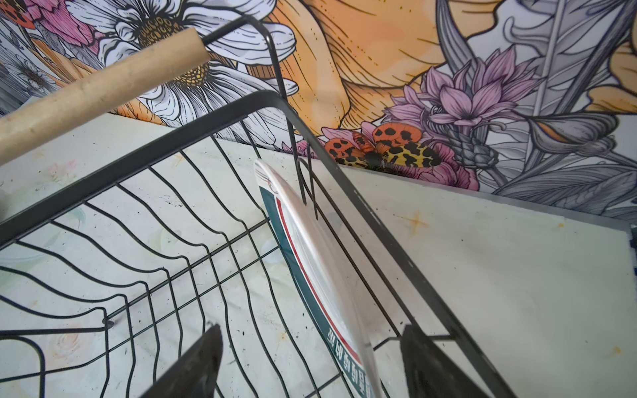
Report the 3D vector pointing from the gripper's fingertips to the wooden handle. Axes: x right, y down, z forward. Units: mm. [-128, -116, 39]
